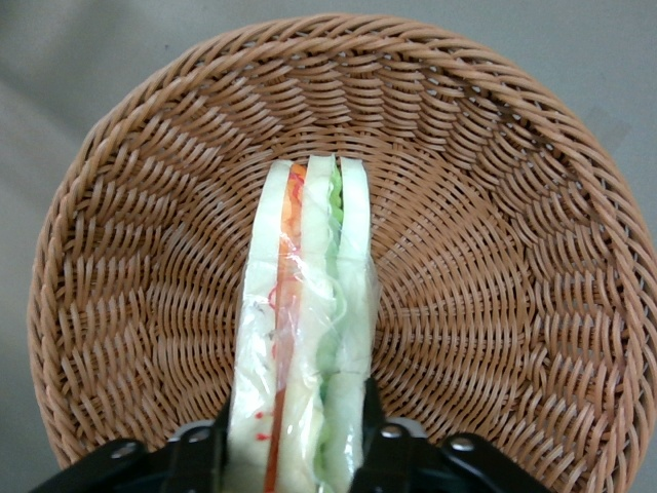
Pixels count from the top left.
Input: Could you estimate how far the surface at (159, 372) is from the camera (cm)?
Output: approximately 23.5 cm
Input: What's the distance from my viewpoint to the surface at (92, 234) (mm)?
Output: approximately 199 mm
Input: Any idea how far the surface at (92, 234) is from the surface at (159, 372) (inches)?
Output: approximately 3.5 in
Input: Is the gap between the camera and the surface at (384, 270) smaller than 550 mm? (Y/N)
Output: Y
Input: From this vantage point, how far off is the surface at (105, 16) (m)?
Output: approximately 0.237 m
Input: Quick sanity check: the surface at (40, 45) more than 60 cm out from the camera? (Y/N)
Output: N
